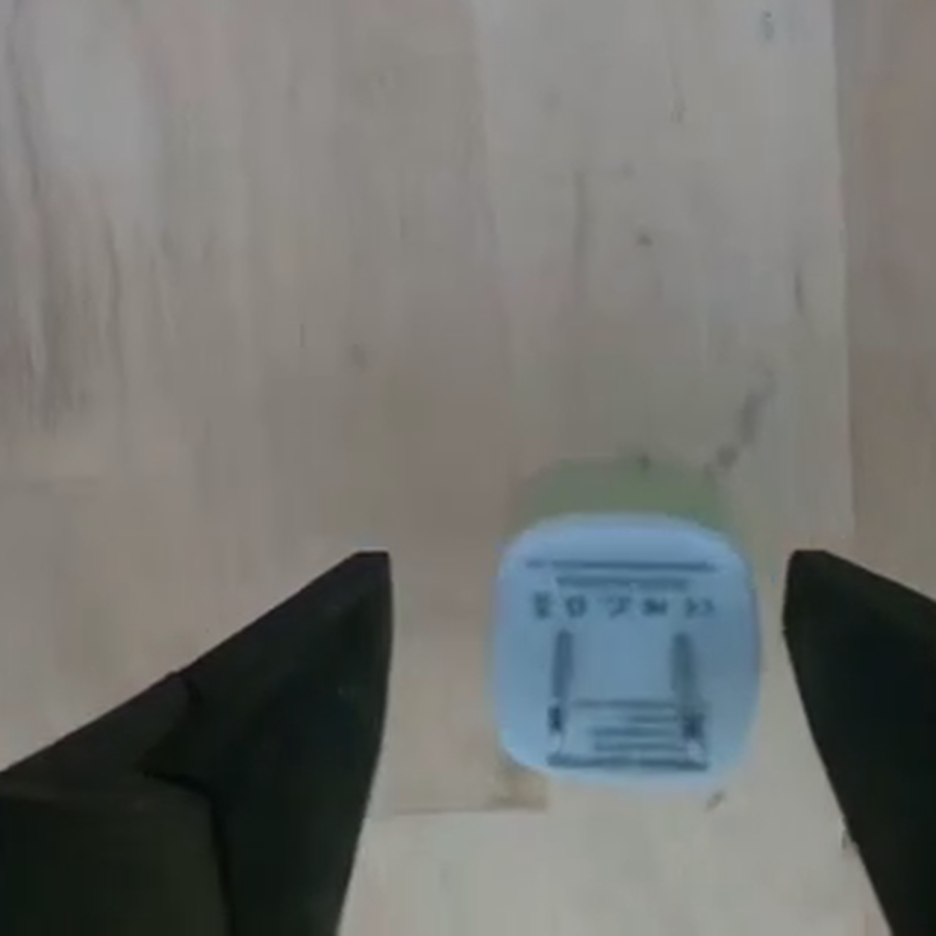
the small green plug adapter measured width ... 2.7 cm
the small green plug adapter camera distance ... 10.2 cm
